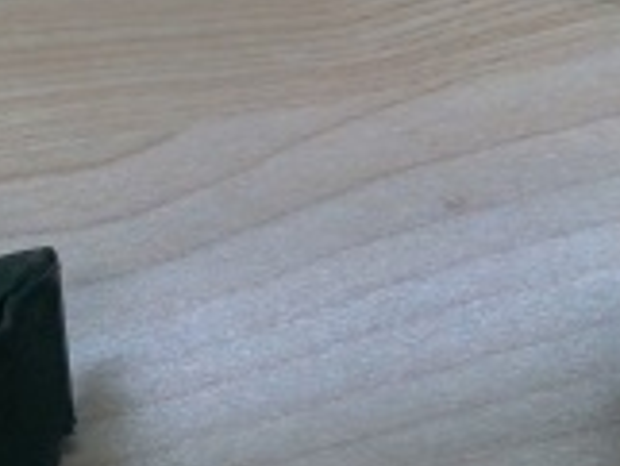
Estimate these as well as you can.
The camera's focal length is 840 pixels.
Tell me the distance from the viewpoint to point (494,283). (in cm) Return JSON.
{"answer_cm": 11.2}
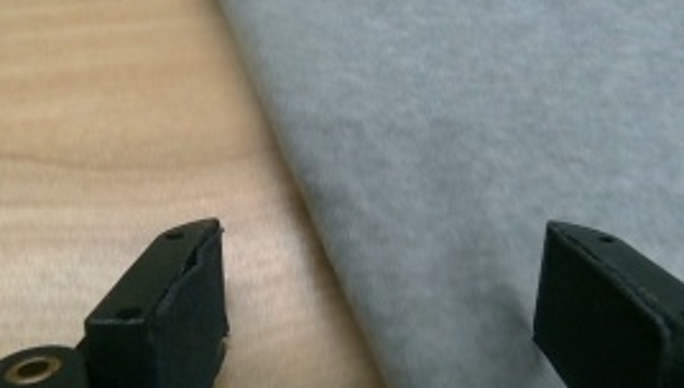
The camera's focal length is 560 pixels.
Tell me the distance from the viewpoint to point (299,376). (in cm) Return JSON.
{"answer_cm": 10.4}
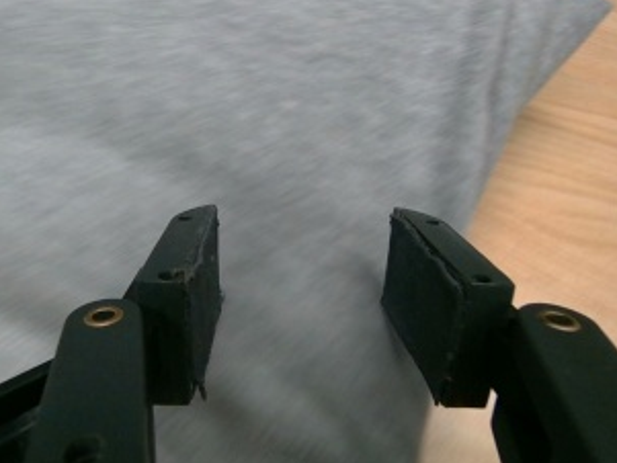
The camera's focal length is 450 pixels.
Tell me the distance from the viewpoint to point (72,169). (in cm) Return JSON.
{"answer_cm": 13.9}
